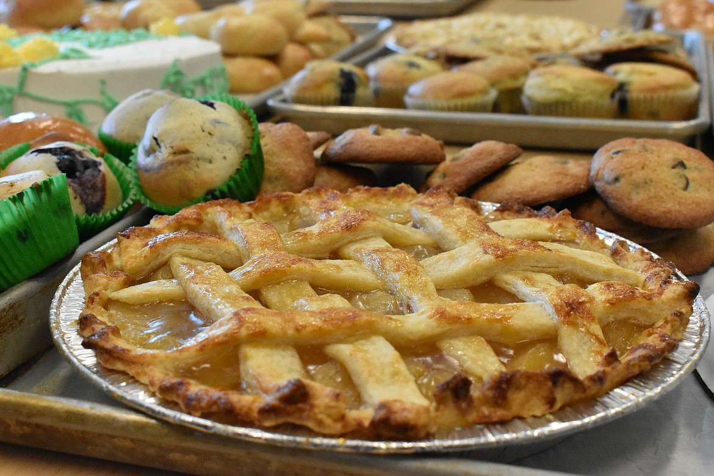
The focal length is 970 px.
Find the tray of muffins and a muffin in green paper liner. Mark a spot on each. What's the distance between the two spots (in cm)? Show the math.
Tray of muffins: pixel (514, 91), depth ≈ 73.0 cm
Muffin in green paper liner: pixel (202, 157), depth ≈ 52.0 cm
Difference in the image plane ≈ 21.1 cm
Depth difference = 73.0 - 52.0 = 21.0 cm
Total distance = sqrt(difference in the image plane^2 + depth difference^2) = sqrt(21.1^2 + 21.0^2) = 29.8 cm
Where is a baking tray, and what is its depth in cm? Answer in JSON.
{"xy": [506, 124], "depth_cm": 64.7}
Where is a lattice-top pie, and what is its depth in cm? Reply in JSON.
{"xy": [375, 310], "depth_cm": 40.5}
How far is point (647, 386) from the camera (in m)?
0.374
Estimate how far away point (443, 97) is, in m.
0.687
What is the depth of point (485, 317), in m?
0.388
